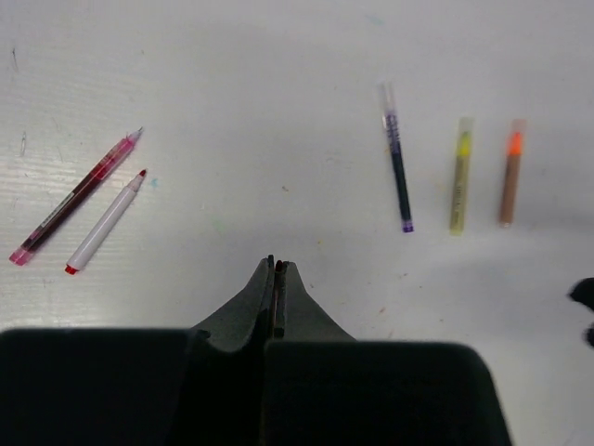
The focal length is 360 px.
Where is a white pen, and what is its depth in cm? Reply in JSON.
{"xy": [106, 223], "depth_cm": 25.8}
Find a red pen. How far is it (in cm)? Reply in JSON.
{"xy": [106, 166], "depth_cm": 25.6}
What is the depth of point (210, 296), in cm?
28.9
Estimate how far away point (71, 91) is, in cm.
25.2
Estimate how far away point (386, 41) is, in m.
0.340
